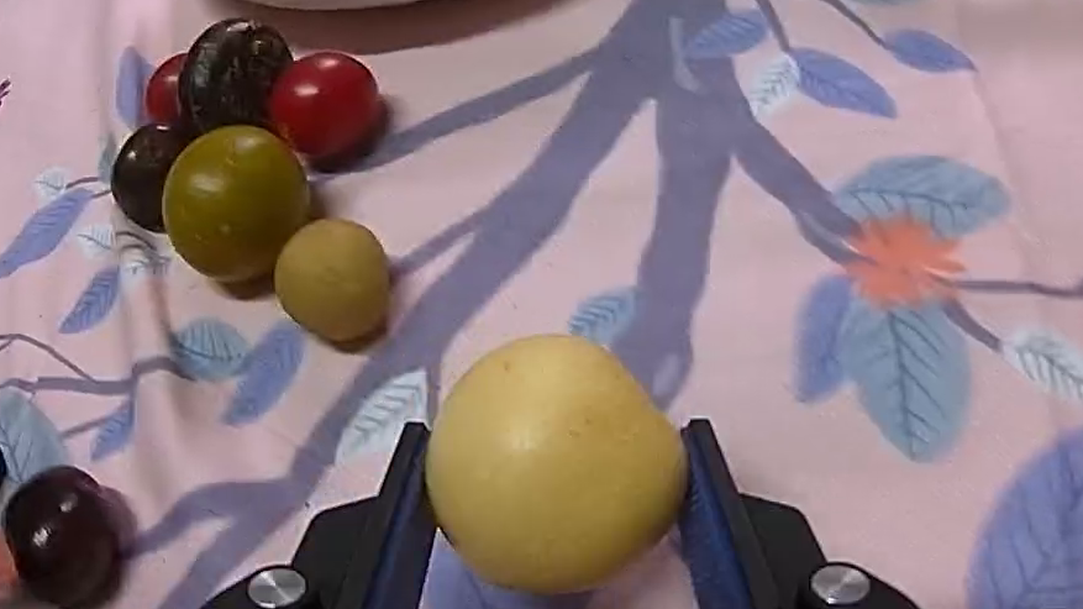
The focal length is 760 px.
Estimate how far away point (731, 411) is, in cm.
14.3
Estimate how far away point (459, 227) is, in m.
0.187
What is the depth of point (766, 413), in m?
0.141
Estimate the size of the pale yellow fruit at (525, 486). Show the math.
Actual size ~ 3.6 cm
Endpoints: (454, 548), (642, 386)
Size in pixels = sqrt((642 - 454)**2 + (548 - 386)**2) = 248 px
